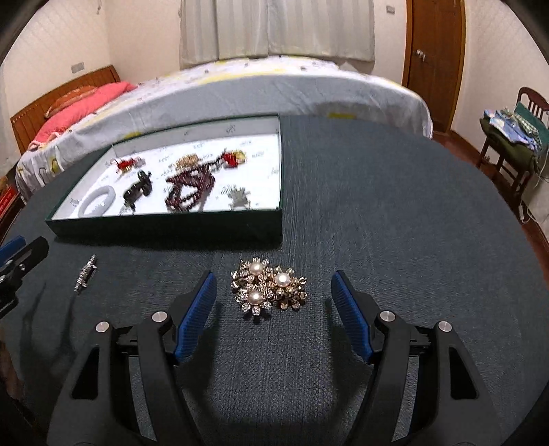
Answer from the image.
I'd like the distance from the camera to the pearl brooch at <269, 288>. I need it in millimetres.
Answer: ~125 millimetres
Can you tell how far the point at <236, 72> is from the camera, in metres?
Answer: ~0.520 metres
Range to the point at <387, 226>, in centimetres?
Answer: ~17.4 centimetres
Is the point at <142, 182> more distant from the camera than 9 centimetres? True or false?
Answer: true
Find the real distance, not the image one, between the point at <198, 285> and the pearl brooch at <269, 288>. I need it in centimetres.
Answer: ~4.5 centimetres
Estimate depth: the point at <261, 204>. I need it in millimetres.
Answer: ~196 millimetres
